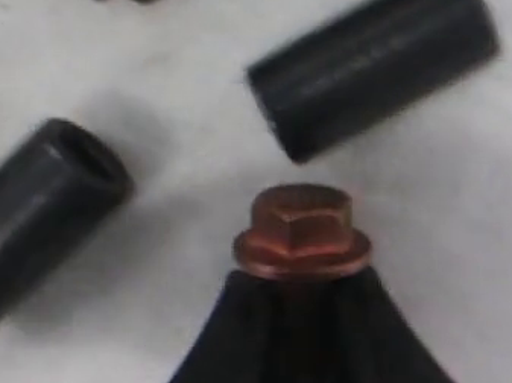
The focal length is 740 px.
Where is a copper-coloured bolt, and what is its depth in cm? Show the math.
Pixel: (300, 239)
Edge pixels: (243, 233), (362, 233)
Size in the image = 362 - 243 = 119 px
True size ≈ 1.7 cm
Distance from the camera = focal length × true size / size in the image = 740 × 1.7 / 119 = 10.6 cm
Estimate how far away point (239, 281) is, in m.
0.11
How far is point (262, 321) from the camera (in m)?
0.10
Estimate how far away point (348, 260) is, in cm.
10.0
